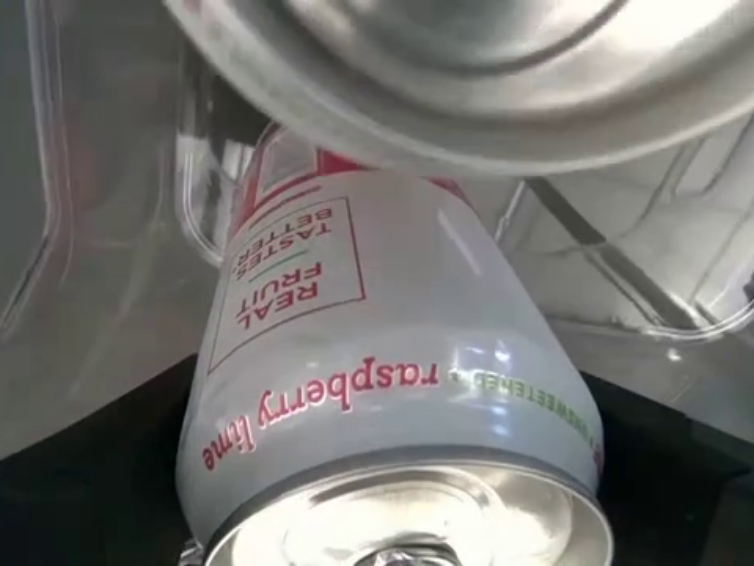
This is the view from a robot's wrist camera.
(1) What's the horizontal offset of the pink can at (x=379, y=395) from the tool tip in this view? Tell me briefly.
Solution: 0.4cm to the left, more or less.
